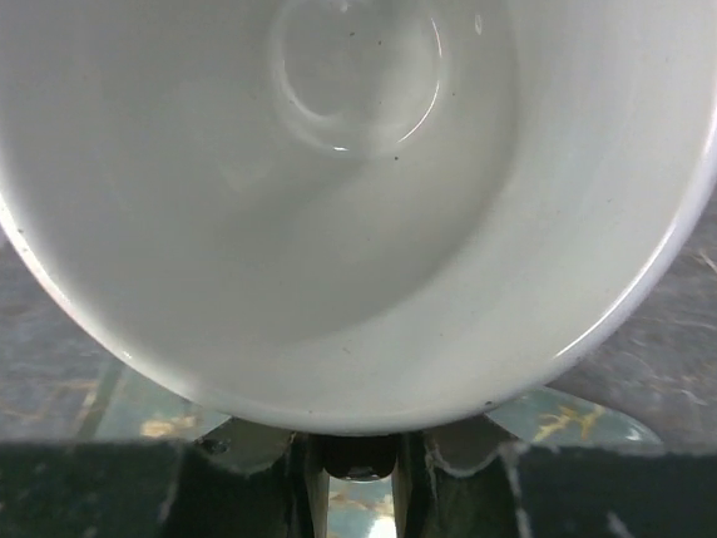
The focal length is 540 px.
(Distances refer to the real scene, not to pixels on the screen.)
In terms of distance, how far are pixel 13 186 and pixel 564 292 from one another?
0.258ft

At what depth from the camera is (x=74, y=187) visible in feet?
0.27

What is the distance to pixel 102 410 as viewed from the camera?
48.1 cm

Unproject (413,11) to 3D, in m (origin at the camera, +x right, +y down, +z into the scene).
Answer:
(0.014, -0.064, 0.135)

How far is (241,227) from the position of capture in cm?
11.0

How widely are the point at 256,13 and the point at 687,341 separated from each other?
30.3cm

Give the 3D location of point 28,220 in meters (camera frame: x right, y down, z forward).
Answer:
(-0.044, -0.007, 0.073)

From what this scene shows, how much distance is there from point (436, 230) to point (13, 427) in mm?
578

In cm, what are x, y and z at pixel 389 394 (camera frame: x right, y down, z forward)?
(0.4, 1.8, 7.8)

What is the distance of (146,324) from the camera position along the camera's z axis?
78mm

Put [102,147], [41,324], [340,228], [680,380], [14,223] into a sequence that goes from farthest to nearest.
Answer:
1. [41,324]
2. [680,380]
3. [340,228]
4. [102,147]
5. [14,223]

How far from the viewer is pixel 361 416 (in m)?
0.07

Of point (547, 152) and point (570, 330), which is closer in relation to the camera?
point (570, 330)

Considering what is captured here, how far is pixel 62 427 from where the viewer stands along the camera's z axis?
0.51m

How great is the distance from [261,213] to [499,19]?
67mm

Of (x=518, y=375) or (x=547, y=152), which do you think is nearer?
(x=518, y=375)

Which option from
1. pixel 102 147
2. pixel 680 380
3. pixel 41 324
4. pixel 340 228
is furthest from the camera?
pixel 41 324

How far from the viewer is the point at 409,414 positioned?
75mm

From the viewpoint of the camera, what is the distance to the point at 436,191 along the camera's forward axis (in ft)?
0.41

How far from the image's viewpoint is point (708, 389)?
0.982 ft

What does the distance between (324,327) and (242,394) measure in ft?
0.08

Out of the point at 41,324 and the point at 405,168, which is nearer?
the point at 405,168

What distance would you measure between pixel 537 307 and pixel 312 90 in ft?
0.28
